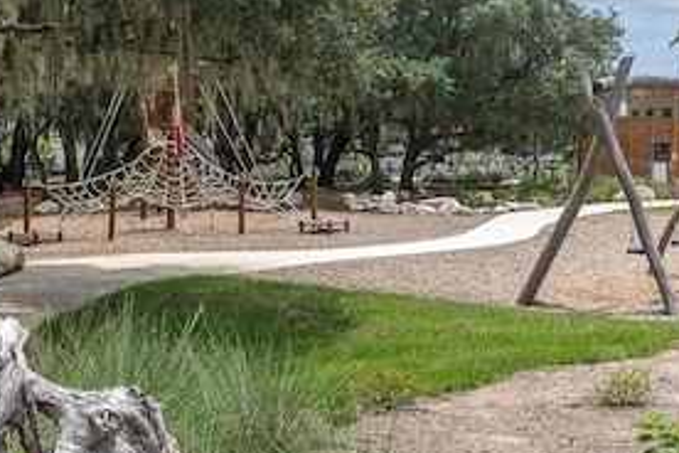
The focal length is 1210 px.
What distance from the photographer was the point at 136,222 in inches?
785

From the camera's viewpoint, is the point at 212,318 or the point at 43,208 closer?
the point at 212,318

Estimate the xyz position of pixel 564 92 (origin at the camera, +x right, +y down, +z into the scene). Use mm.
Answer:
(5055, -3018, 27108)

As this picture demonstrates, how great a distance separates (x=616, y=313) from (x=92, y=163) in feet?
39.4

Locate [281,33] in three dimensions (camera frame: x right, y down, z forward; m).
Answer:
(-0.45, -1.51, 9.36)

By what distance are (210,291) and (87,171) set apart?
10433 millimetres

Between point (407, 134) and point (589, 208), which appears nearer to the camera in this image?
point (589, 208)

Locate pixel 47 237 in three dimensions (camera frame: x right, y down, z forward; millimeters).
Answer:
(-4086, 153, 16832)

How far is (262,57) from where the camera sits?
34.5 feet

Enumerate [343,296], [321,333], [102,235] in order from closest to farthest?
[321,333], [343,296], [102,235]

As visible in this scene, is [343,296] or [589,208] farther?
[589,208]

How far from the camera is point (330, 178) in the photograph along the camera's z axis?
31.7 m

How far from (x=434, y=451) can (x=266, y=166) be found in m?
29.5

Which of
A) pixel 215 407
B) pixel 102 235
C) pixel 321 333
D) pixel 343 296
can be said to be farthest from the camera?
pixel 102 235

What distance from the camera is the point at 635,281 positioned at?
12.3 metres

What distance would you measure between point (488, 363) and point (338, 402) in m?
1.89

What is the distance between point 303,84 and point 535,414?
676cm

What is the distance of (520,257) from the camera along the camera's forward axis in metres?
14.9

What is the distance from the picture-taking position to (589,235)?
18.0 meters

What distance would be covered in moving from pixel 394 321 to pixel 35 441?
6.34 meters

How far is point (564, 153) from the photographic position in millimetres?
36360

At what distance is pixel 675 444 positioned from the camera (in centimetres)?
406

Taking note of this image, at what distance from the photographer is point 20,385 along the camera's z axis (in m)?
3.02
